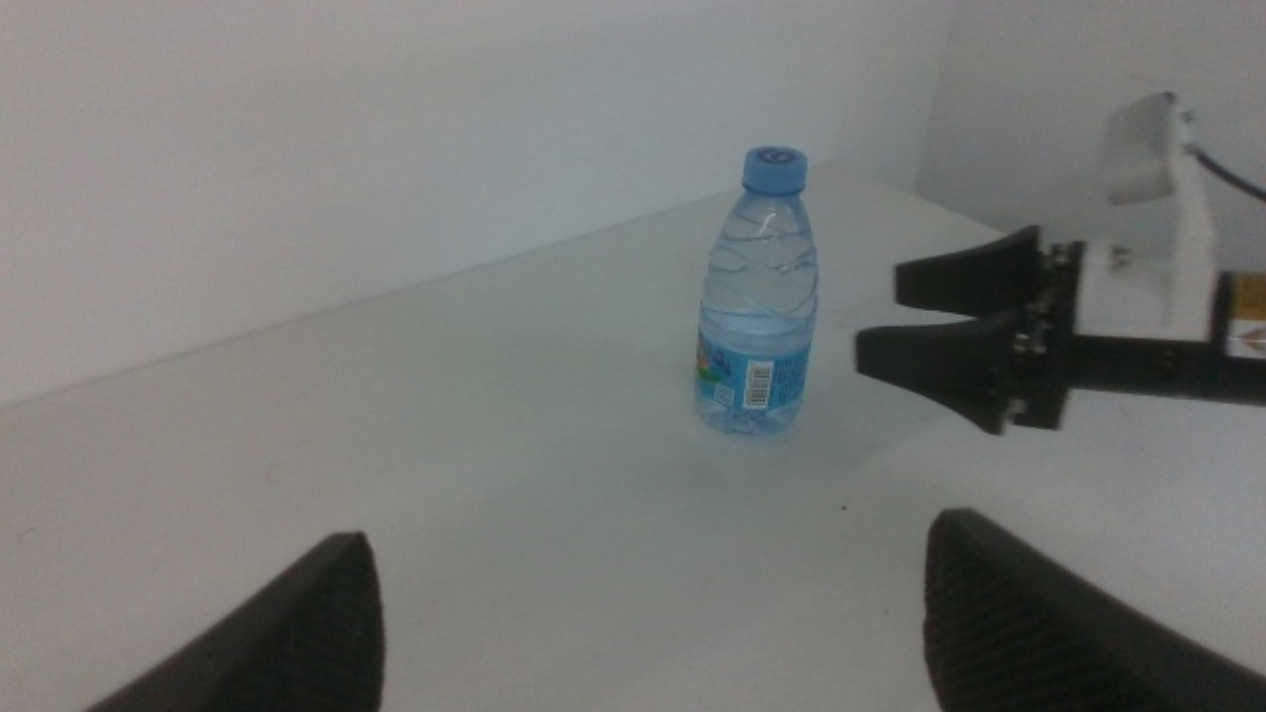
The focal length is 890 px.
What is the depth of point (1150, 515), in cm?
48.6
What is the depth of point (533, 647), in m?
0.408
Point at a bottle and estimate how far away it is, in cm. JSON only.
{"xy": [758, 307], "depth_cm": 48.0}
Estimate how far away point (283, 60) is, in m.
0.542
